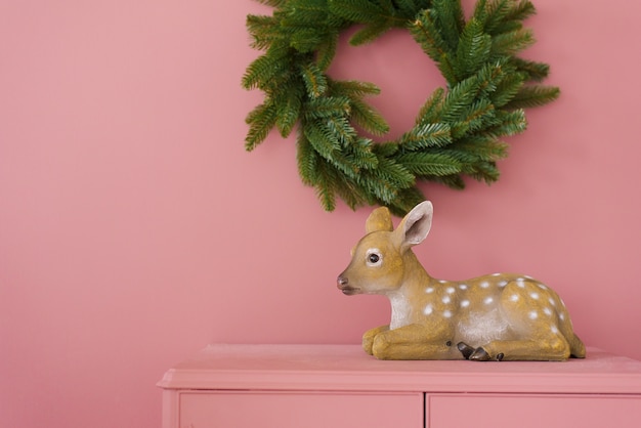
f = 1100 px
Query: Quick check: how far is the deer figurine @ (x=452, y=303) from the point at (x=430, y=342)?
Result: 0.07m
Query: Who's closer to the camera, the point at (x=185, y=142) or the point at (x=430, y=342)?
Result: the point at (x=430, y=342)
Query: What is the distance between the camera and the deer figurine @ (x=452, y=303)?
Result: 1.57m
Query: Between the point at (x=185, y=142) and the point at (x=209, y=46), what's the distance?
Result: 0.17m
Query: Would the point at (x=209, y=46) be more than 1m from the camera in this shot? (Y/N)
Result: Y
